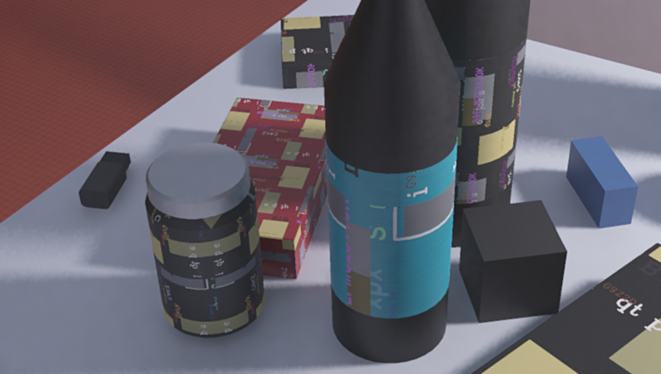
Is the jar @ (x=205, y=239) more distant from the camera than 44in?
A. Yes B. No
B. No
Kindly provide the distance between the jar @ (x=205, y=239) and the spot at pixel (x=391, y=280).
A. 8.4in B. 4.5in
B. 4.5in
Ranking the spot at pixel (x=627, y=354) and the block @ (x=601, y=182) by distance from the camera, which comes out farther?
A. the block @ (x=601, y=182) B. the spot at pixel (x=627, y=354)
A. the block @ (x=601, y=182)
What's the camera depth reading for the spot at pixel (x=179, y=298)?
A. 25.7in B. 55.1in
A. 25.7in
